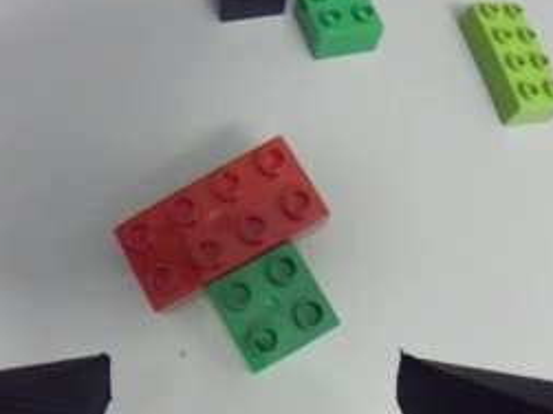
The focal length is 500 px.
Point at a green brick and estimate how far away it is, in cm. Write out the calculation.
Pixel: (280, 311)
Edges: (229, 331), (317, 280)
Size in the image = √((317 − 229)² + (331 − 280)²) = 102 px
Actual size ≈ 3.2 cm
Distance = focal length × actual size ÷ size in the image = 500 × 3.2 ÷ 102 = 15.7 cm
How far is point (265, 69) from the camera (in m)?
0.218
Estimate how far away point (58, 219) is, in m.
0.195
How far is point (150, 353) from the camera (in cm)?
18.5
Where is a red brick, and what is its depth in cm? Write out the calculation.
Pixel: (225, 223)
Edges: (133, 271), (304, 175)
Size in the image = √((304 − 133)² + (271 − 175)²) = 196 px
Actual size ≈ 6.2 cm
Distance = focal length × actual size ÷ size in the image = 500 × 6.2 ÷ 196 = 15.8 cm
